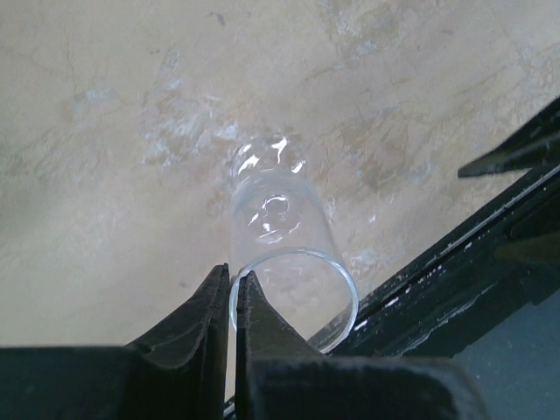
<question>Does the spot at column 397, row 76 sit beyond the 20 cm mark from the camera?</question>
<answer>Yes</answer>
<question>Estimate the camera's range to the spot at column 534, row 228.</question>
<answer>Maybe 46 cm.</answer>
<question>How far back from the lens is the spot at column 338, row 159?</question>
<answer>Maybe 41 cm.</answer>
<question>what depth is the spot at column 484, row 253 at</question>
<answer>Somewhere near 46 cm.</answer>
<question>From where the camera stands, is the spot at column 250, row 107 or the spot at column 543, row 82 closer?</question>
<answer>The spot at column 250, row 107, by the look of it.</answer>
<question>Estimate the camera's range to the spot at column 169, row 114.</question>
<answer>About 37 cm.</answer>
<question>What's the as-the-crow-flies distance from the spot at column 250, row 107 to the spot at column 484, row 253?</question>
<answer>Roughly 33 cm in a straight line.</answer>
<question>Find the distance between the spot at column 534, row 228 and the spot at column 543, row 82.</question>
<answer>About 17 cm, straight-line.</answer>
